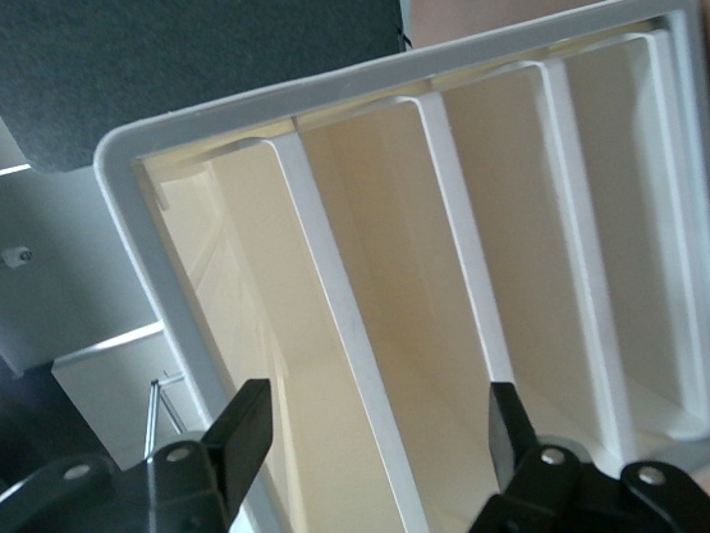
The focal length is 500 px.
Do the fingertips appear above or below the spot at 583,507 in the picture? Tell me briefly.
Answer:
In the picture, the fingertips are above the spot at 583,507.
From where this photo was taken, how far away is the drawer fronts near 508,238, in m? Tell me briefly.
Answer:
It's about 0.299 m away.
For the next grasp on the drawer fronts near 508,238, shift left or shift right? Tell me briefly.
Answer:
The drawer fronts near 508,238? right.
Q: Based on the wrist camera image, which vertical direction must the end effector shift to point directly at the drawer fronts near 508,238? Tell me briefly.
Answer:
It has to go up to point at the drawer fronts near 508,238.
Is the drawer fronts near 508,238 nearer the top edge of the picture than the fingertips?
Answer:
Yes.
